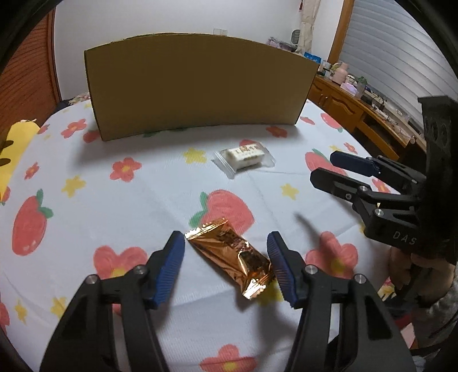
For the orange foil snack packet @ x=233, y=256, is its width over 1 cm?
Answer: yes
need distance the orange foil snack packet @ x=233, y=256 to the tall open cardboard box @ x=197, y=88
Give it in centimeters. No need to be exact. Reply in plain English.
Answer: A straight line from the orange foil snack packet @ x=233, y=256 to the tall open cardboard box @ x=197, y=88 would be 18 cm long.
